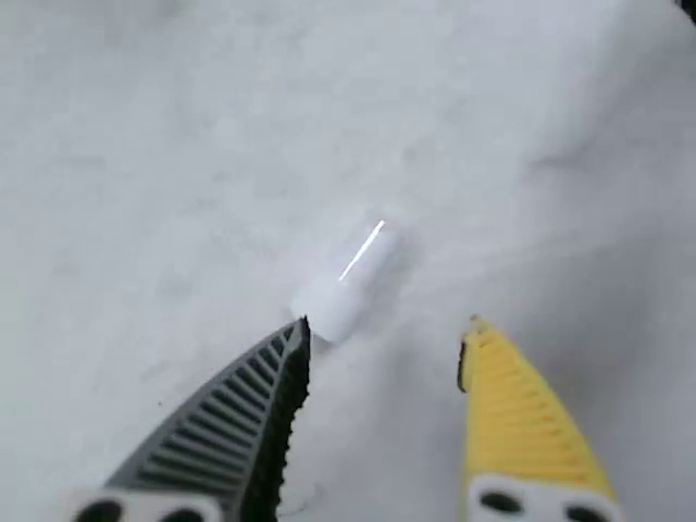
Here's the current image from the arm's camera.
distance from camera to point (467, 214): 6.8 in
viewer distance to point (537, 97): 6.5 in
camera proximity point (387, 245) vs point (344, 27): point (344, 27)
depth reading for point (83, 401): 7.3 in
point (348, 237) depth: 6.8 in
